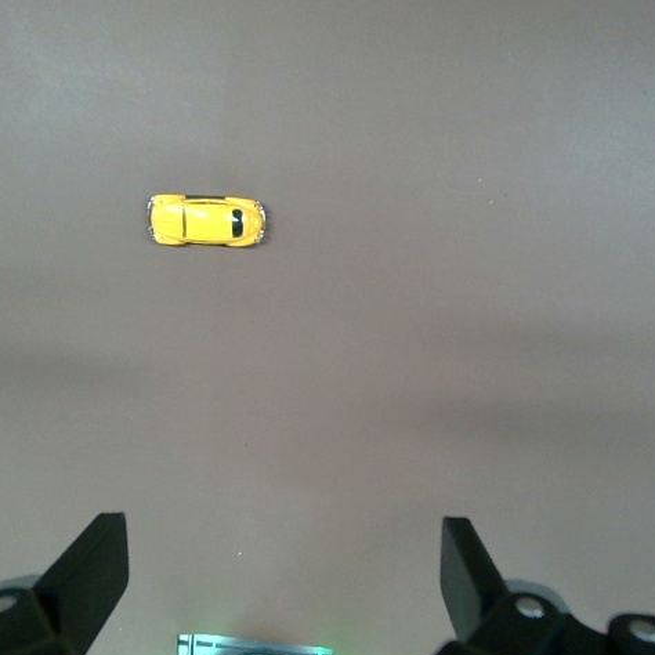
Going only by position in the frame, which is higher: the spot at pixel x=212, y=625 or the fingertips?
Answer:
the fingertips
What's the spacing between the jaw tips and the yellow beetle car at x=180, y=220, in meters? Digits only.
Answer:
0.391
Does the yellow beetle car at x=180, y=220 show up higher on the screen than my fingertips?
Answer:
yes
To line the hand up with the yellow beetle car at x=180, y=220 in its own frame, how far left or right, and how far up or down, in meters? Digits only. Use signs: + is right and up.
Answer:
[-0.120, 0.126]
